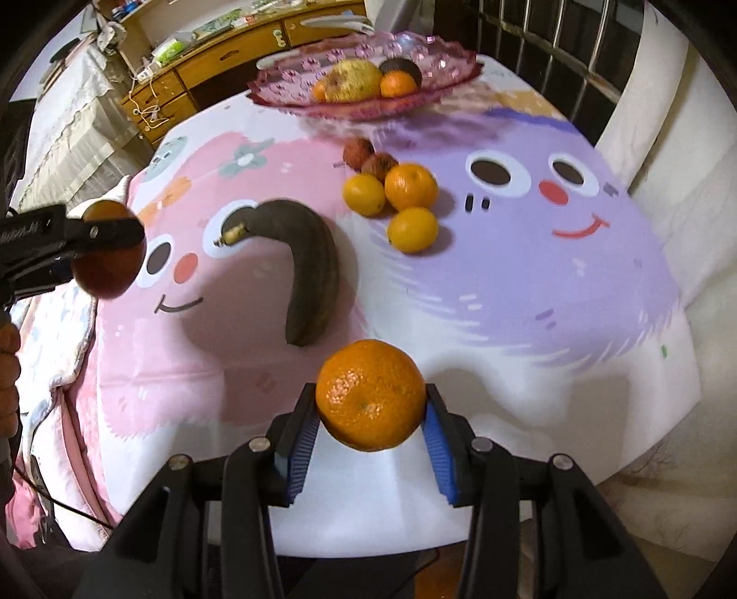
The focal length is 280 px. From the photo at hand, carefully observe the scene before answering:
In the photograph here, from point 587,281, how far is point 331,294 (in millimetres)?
206

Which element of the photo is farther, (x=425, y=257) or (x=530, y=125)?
(x=530, y=125)

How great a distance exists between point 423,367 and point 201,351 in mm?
175

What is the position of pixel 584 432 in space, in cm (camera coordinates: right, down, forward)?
(15.5, 8.3, 14.7)

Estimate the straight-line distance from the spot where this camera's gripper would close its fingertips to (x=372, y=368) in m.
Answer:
0.033

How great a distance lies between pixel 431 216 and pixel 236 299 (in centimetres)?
16.4

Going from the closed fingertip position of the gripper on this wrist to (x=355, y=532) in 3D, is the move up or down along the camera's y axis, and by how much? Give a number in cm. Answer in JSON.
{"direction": "down", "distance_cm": 10.7}

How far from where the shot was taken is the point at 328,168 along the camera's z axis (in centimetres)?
24.8

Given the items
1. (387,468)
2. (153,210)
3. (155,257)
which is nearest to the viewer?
(387,468)

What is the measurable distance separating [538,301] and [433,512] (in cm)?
16.5

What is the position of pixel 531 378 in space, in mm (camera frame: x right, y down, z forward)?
(110, 41, 166)

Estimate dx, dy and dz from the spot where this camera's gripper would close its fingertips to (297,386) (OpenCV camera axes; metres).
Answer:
(-0.050, 0.011, 0.056)

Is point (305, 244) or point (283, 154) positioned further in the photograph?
point (283, 154)

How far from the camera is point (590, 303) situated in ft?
0.576

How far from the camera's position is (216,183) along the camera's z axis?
269mm

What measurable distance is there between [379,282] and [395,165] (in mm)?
104

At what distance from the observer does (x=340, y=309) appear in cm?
19.8

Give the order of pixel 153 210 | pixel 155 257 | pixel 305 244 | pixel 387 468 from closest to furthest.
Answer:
1. pixel 387 468
2. pixel 305 244
3. pixel 155 257
4. pixel 153 210

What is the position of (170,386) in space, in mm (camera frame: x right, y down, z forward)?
(-174, 60, 196)

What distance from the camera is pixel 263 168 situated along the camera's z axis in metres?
0.263

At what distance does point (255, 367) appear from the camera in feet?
0.632

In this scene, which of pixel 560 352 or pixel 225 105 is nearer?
pixel 560 352

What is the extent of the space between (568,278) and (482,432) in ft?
0.454

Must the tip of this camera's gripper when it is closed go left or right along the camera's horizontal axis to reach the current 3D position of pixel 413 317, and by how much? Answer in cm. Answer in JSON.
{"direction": "right", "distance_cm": 2.9}

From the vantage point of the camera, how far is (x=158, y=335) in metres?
0.214

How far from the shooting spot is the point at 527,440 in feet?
0.505

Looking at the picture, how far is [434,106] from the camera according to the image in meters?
0.271
